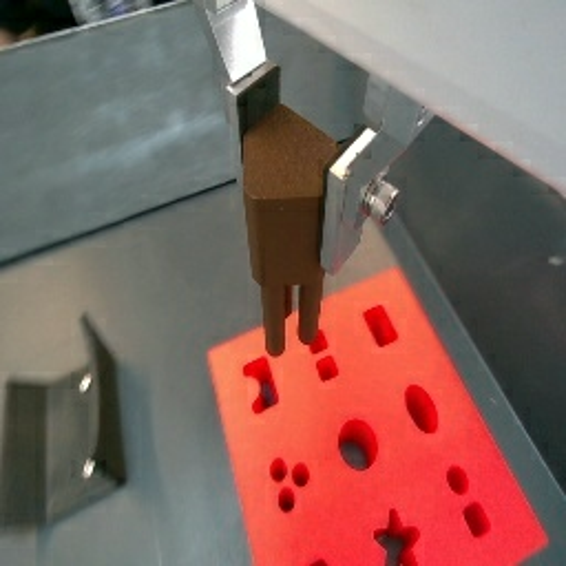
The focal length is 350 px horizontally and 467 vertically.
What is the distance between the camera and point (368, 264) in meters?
0.47

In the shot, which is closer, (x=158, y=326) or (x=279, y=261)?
(x=279, y=261)

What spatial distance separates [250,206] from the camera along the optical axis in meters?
0.12

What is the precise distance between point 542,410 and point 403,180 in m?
0.26

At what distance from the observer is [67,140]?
0.48 metres

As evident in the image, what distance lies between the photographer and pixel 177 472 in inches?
14.03

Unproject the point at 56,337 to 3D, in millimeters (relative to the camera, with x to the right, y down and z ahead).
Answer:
(-280, 52, 434)

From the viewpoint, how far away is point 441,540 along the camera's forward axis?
0.28 m

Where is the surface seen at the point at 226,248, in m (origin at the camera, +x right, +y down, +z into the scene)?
(-0.071, -0.036, 0.487)

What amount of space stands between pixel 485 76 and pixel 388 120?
39 millimetres

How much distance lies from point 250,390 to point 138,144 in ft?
1.09

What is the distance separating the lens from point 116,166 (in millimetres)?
499

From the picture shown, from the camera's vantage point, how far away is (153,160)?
510 millimetres

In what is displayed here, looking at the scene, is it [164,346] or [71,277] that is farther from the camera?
[71,277]

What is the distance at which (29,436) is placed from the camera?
0.36m

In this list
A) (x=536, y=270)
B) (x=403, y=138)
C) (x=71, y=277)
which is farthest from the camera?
(x=71, y=277)

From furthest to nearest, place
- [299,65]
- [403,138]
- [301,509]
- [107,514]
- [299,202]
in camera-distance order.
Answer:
[299,65], [107,514], [301,509], [299,202], [403,138]

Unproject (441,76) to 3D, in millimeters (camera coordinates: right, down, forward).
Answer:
(32, -30, 66)

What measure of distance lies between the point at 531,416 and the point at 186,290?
1.341 ft

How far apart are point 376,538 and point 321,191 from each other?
0.947 feet

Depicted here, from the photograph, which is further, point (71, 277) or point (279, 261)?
point (71, 277)

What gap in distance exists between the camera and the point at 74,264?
485 millimetres

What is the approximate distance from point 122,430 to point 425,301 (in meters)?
0.38
